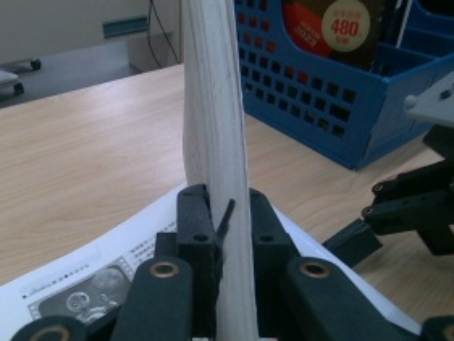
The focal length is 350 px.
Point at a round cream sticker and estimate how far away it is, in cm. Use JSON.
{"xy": [344, 26], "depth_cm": 31.0}
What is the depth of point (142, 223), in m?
0.253
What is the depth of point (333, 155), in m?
0.341
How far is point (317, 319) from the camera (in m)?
0.060
